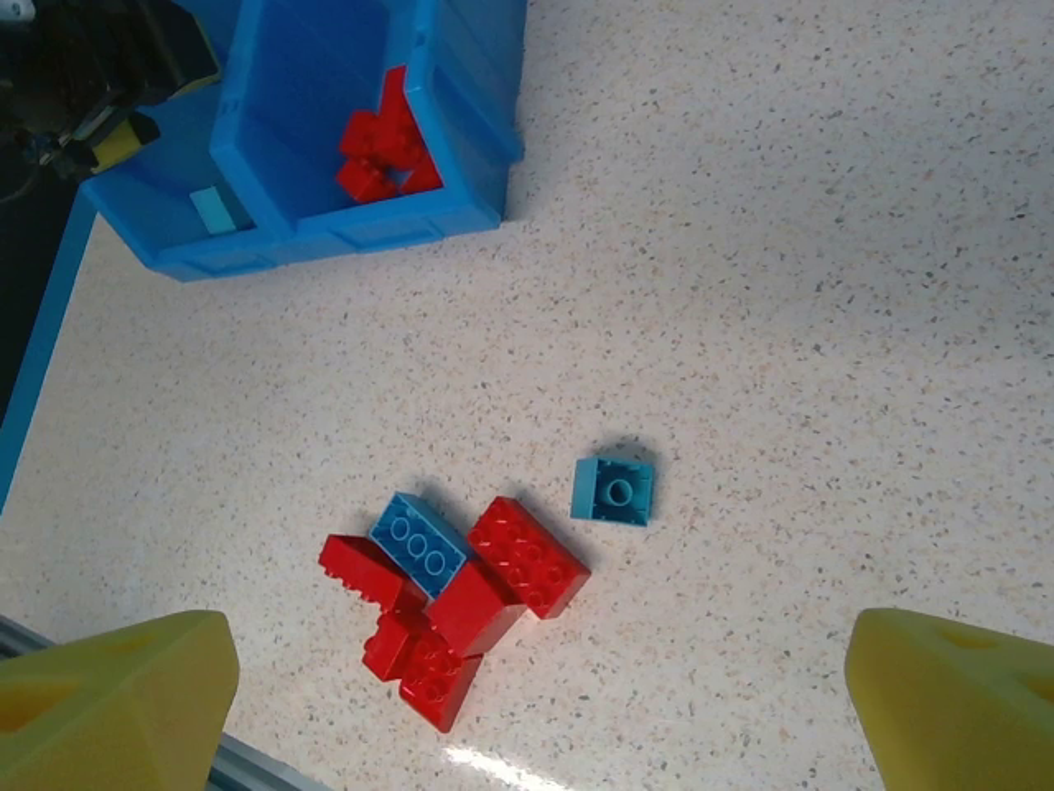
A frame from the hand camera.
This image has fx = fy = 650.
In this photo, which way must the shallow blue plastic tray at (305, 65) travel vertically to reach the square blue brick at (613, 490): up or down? Down.
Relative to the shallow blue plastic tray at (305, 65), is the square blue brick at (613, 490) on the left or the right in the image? Right.
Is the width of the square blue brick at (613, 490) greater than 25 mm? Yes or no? Yes.
